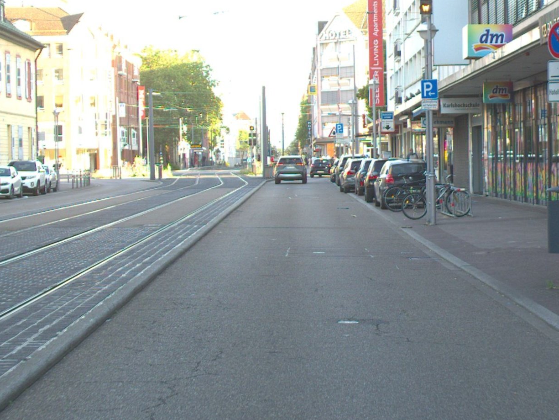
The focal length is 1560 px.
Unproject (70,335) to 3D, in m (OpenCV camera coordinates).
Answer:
(-1.68, 1.00, 12.59)

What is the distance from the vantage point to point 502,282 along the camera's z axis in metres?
18.6

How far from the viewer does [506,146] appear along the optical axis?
50.0m

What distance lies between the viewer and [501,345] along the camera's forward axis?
12.7 metres

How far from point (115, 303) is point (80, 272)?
442 centimetres

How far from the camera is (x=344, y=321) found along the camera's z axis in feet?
47.3

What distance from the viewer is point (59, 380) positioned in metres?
10.6

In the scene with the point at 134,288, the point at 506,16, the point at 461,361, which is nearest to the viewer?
the point at 461,361

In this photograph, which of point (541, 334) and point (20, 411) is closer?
point (20, 411)

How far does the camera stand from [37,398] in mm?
9768

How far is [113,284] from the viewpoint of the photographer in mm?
17766

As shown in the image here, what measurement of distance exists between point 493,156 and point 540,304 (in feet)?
133

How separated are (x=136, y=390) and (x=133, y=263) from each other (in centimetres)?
1083

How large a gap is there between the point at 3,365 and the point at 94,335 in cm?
216

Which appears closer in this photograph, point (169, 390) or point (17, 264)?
point (169, 390)

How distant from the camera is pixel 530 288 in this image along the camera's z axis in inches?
693

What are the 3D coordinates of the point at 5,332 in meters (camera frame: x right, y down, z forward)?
(-2.27, 1.01, 13.04)

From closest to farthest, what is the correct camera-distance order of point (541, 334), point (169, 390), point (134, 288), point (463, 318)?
point (169, 390), point (541, 334), point (463, 318), point (134, 288)

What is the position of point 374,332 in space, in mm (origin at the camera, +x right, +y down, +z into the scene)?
(819, 1052, 13519)

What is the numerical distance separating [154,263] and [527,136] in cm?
2597

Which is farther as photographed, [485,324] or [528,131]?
[528,131]

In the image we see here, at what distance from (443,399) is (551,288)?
7897mm

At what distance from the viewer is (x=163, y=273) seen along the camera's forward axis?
757 inches
